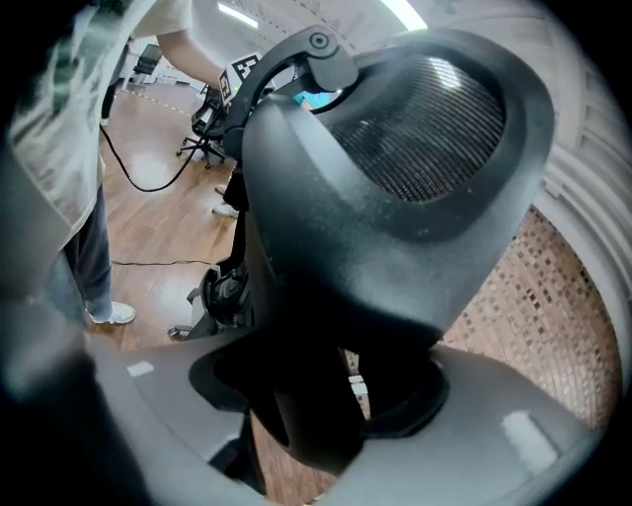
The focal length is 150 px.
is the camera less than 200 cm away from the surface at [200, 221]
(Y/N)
Y
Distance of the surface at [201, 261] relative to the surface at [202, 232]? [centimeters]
Looks like 27.5 cm.
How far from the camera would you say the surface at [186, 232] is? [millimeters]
938 mm or so.
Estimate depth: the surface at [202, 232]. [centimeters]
It's 105.6 cm away.
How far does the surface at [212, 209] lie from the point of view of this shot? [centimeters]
About 122.8 cm.
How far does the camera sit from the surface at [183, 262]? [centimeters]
Approximately 82.8 cm.
